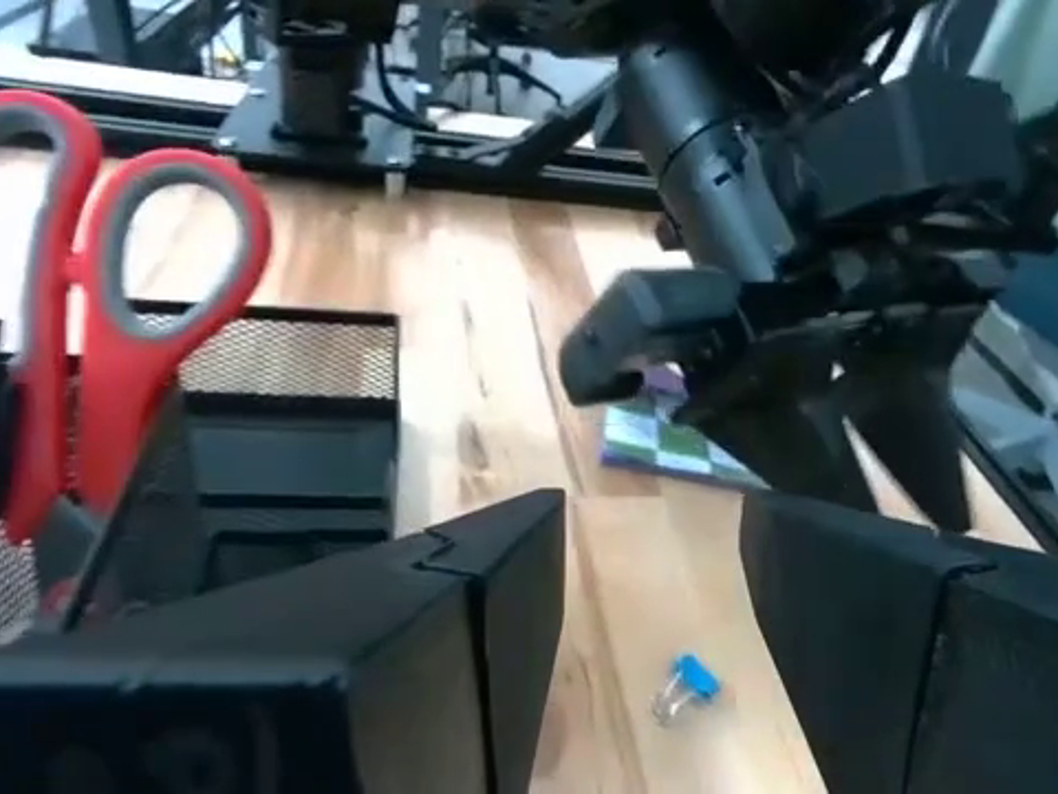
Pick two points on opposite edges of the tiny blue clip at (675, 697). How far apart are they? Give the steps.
True span ≈ 2.4 cm
Opposite edges: (655, 717), (707, 666)
Span in pixels = √((707 - 655)² + (717 - 666)²) = 73 px
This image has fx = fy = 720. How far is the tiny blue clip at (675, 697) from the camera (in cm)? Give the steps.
Distance from the camera = focal length · true span / span in pixels = 720 · 2.4 / 73 = 23.7 cm
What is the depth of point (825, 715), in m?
0.084
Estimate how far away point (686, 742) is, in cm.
22.9
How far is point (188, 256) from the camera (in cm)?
39.3
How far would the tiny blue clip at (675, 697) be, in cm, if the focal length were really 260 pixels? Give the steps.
Distance from the camera = focal length · true span / span in pixels = 260 · 2.4 / 73 = 8.5 cm
